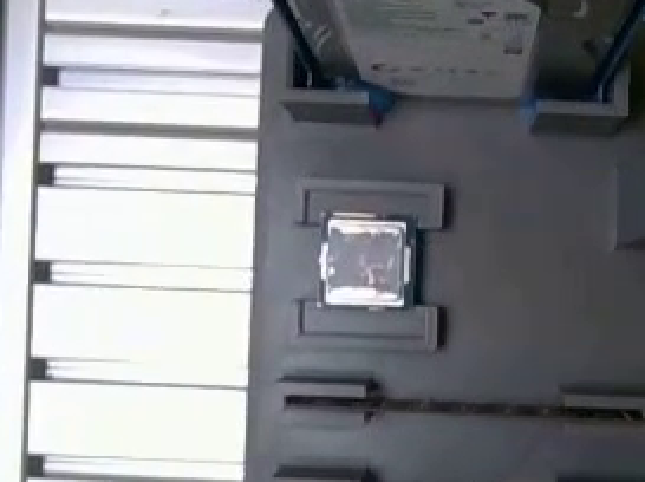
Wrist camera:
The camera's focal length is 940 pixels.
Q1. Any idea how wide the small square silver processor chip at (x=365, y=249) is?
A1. Around 1.4in.

